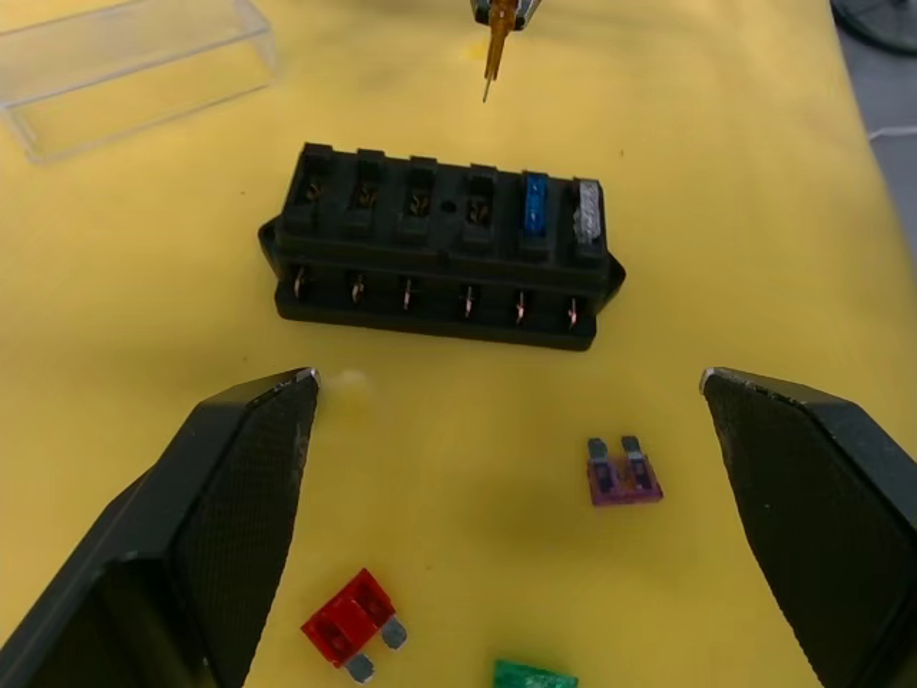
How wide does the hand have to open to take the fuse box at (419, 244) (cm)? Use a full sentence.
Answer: The width of the fuse box at (419, 244) is 4.7 centimeters.
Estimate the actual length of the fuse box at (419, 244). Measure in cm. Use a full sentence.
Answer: The estimated length of the fuse box at (419, 244) is 10.6 centimeters.
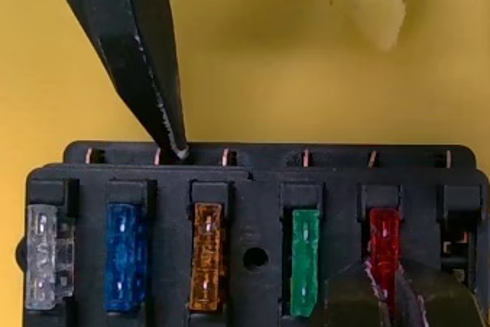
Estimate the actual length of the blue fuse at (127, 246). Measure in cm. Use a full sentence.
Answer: The estimated length of the blue fuse at (127, 246) is 2.1 centimeters.
